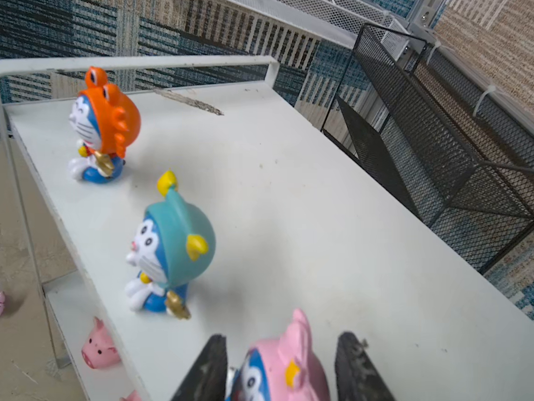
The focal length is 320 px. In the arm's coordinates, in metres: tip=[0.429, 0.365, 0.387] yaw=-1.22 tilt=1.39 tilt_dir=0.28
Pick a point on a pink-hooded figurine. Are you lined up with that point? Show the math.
Pink-hooded figurine: pixel (294, 383)
Spot straight below the gripper: (279, 355)
Offset right in the picture ≈ -0.003 m
Offset up in the picture ≈ -0.013 m
Picture right, in the arm's axes = (cos(yaw), sin(yaw)) = (cos(-1.22), sin(-1.22)) = (0.344, -0.939)
Picture up, in the arm's axes = (-sin(yaw), cos(yaw)) = (0.939, 0.344)
Move = offset right × picture right + offset up × picture up = -0.003 × (0.344, -0.939) + (-0.013) × (0.939, 0.344) = (-0.013, -0.002) m
Goal = tip + move = (0.429, 0.365) + (-0.013, -0.002) = (0.416, 0.363) m
Length of the move = √((-0.013)² + (-0.002)²) = 0.013 m
Lined up (within 0.02 m)? 0.013 < 0.02, so yes
